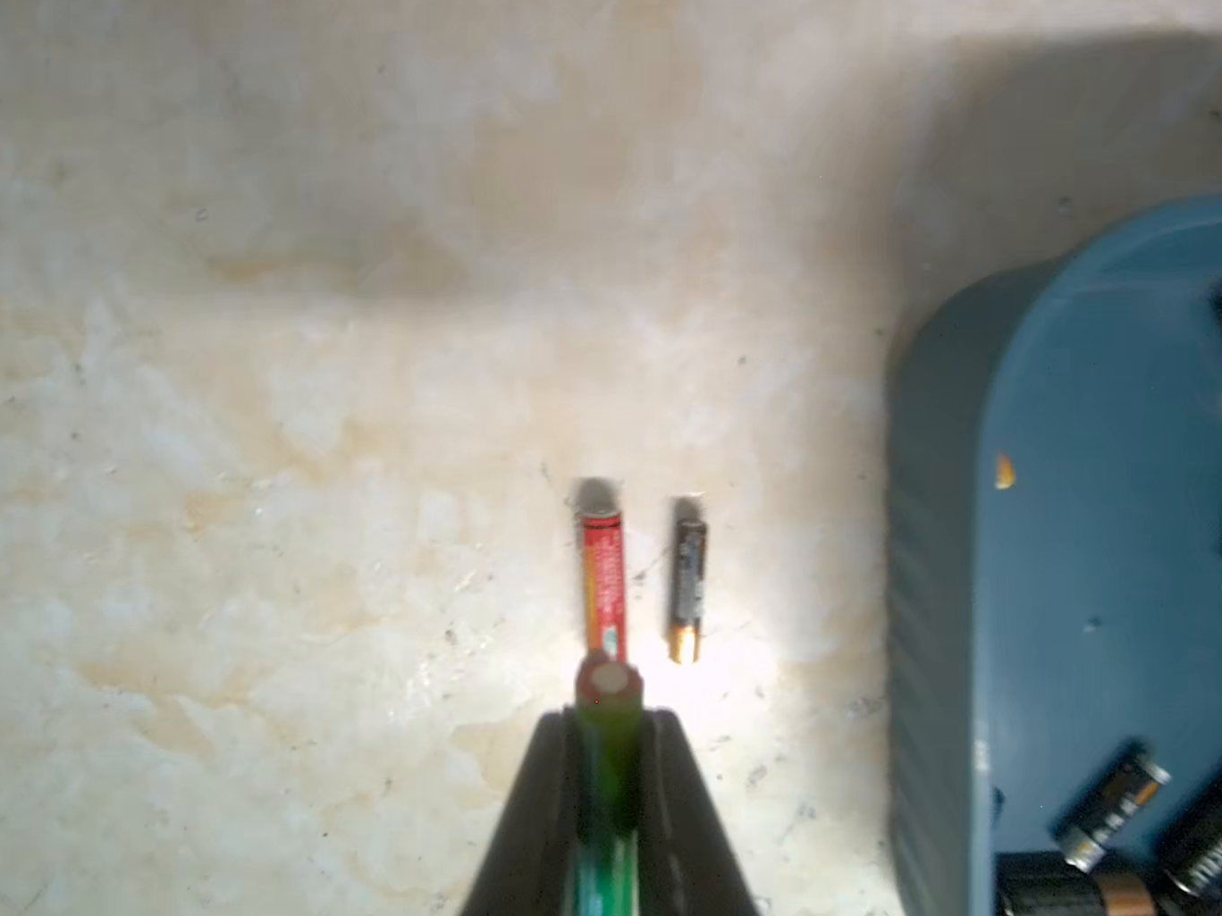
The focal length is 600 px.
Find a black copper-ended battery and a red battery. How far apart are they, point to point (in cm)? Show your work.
Black copper-ended battery: pixel (1136, 775), depth ≈ 19.9 cm
Red battery: pixel (600, 525), depth ≈ 18.2 cm
Offset in the image plane ≈ 19.6 cm
Depth offset = 19.9 - 18.2 = 1.7 cm
Straight-line distance = sqrt(offset in the image plane^2 + depth offset^2) = sqrt(19.6^2 + 1.7^2) = 19.7 cm
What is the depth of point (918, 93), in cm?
18.1
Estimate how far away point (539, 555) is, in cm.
19.5
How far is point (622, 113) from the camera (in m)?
0.179
